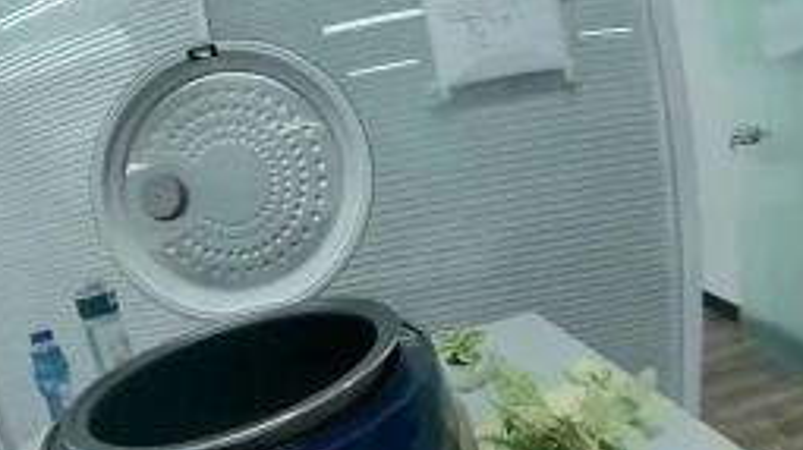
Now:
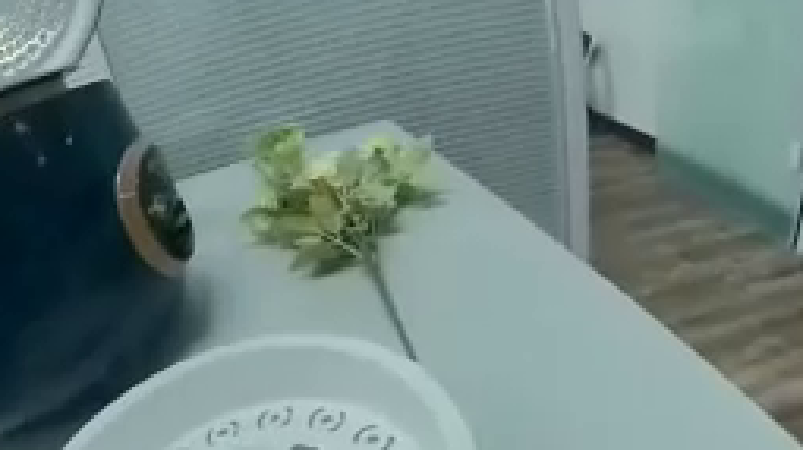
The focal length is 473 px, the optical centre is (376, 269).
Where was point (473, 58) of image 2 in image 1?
[601, 247]
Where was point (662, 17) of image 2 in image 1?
[747, 189]
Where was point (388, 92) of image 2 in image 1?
[532, 282]
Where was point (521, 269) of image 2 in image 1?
out of view
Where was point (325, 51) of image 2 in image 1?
[464, 236]
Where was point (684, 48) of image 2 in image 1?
[768, 219]
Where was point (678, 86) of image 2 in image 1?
[764, 257]
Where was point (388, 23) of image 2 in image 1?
[525, 212]
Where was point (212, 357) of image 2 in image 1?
out of view
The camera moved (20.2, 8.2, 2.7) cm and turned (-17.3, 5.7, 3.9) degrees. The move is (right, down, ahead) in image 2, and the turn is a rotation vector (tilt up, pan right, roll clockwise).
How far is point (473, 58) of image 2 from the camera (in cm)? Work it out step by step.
Same point in image 1: (601, 247)
Lens distortion: too large to triangulate
Depth by eye ~ 108.2 cm
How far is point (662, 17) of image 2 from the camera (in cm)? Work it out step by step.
Same point in image 1: (747, 189)
Lens distortion: too large to triangulate
Depth by eye ~ 181.0 cm
